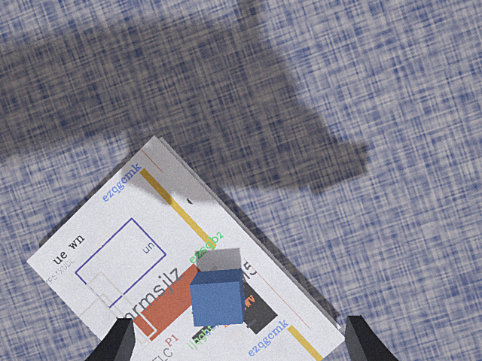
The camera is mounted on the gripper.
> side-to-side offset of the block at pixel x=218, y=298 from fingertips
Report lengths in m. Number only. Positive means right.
-0.012
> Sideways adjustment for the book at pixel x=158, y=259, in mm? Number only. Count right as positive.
-51
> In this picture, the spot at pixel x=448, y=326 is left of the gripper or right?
right
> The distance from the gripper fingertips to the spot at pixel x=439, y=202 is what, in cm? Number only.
15.9
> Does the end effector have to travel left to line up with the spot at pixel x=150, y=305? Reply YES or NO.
YES
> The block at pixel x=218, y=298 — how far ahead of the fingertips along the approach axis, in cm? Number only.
5.1
